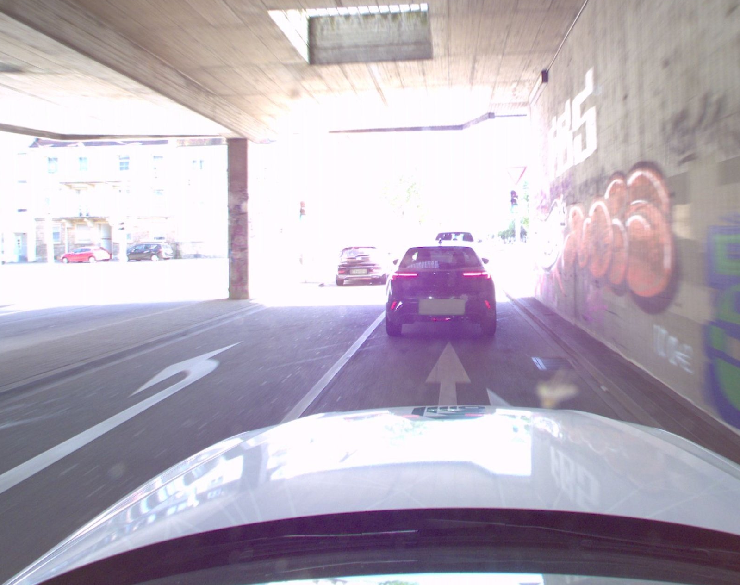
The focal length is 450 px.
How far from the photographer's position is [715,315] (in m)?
3.15

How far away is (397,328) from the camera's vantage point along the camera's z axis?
6.85 metres

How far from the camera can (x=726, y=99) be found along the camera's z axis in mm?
2741

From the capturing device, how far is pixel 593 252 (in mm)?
5921

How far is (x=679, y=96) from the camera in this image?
3.38m

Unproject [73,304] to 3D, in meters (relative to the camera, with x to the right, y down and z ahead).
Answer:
(-7.79, 0.18, 13.75)

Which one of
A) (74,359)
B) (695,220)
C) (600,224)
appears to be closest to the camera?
(695,220)

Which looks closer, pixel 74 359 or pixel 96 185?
pixel 74 359

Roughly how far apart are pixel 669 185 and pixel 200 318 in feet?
26.6

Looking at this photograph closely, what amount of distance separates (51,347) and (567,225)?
7.93 meters

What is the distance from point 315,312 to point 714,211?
26.4 feet

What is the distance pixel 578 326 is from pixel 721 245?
12.9ft

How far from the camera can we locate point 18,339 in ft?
27.6

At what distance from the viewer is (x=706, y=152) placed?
10.1ft

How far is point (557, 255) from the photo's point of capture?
804 centimetres

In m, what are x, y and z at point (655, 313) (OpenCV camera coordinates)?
(2.87, 0.22, 4.16)

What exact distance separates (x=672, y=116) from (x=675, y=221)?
945mm

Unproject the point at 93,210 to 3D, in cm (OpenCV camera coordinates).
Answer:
(-2647, -835, 4852)

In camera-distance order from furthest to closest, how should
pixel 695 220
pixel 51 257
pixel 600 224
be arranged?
pixel 51 257, pixel 600 224, pixel 695 220

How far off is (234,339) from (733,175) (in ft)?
22.4

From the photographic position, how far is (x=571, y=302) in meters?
7.25

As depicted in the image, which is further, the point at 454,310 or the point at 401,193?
the point at 401,193

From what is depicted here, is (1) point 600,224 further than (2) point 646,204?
Yes
